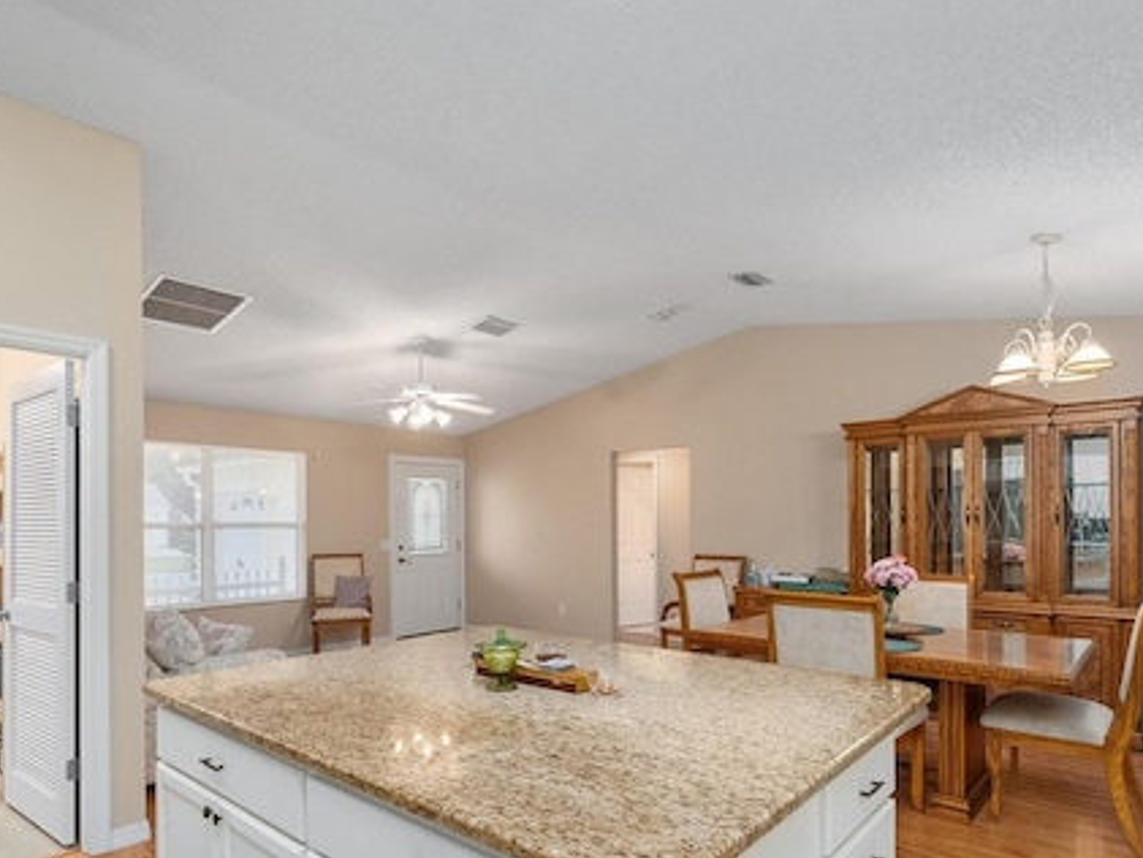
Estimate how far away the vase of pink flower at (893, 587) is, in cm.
347.1
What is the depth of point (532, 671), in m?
1.99
